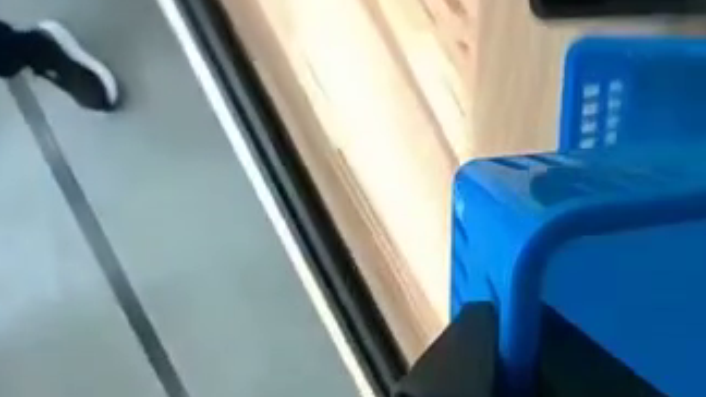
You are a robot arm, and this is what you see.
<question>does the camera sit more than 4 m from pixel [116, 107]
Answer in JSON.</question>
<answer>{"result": false}</answer>
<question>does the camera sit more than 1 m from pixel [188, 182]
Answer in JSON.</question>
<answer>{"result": true}</answer>
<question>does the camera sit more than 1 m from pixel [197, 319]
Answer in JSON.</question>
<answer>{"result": true}</answer>
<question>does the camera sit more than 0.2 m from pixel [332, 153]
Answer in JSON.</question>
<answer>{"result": true}</answer>
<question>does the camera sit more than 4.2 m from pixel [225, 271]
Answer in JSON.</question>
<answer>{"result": false}</answer>
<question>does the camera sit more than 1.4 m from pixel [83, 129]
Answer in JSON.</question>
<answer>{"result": true}</answer>
